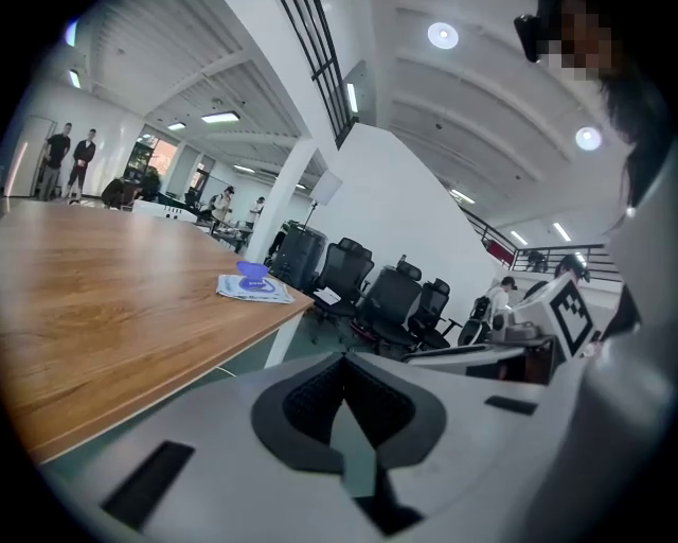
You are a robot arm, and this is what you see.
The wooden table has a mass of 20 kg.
Do you think the wipes pack at x=254, y=286 or the point at x=293, y=169 is closer to the camera? Reply in plain English.
Answer:
The wipes pack at x=254, y=286 is nearer the lens.
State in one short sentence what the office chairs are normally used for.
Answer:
They are normally used for sitting on, often while working at a desk.
Depth check: which is nearer the camera, the point at x=257, y=232 or the point at x=235, y=300? Reply in plain English.
Answer:
The point at x=235, y=300 is the nearer one.
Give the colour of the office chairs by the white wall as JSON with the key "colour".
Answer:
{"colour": "black"}
Order the point at x=400, y=163 and the point at x=299, y=193 by distance to the camera: which is closest? Reply in plain English.
Answer:
The point at x=400, y=163 is nearer.
Find the distance between the wipes pack at x=254, y=286 and the point at x=235, y=300. Use centimetres. Reply in plain English.
Answer:
They're about 7 cm apart.
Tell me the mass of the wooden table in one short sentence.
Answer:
The wooden table has a mass of 20 kg.
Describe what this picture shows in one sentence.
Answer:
A fisheye view over a gripper shows a wooden table with a white and purple packet on it, several black office chairs, and people standing around a large white-walled room.
